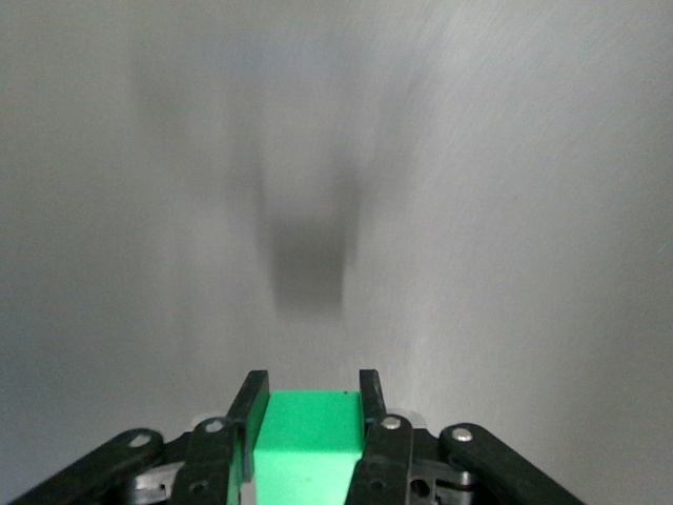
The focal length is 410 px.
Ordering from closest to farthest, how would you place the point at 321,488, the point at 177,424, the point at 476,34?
1. the point at 321,488
2. the point at 476,34
3. the point at 177,424

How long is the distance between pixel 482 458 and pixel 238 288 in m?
0.154

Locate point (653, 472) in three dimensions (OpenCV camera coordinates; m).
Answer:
(0.178, 0.123, 0.231)

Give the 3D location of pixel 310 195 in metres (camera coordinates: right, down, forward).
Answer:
(-0.015, -0.031, 0.204)

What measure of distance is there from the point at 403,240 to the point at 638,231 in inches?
4.51

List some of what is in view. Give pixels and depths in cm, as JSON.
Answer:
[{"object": "green cube", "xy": [304, 446], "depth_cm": 12.6}]

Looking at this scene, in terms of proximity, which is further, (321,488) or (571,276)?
(571,276)

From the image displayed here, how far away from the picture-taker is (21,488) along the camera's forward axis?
0.269m

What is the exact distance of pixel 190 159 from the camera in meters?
0.204

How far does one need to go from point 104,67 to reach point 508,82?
192mm

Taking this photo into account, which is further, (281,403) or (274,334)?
(274,334)

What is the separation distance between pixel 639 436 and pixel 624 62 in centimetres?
19.6

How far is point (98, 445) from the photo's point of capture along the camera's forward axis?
25.5 cm

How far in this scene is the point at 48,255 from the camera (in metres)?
0.223

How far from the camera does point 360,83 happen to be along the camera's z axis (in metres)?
0.189

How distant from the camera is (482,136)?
0.192 m

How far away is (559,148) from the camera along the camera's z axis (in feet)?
0.625

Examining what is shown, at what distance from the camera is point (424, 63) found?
18.5 centimetres
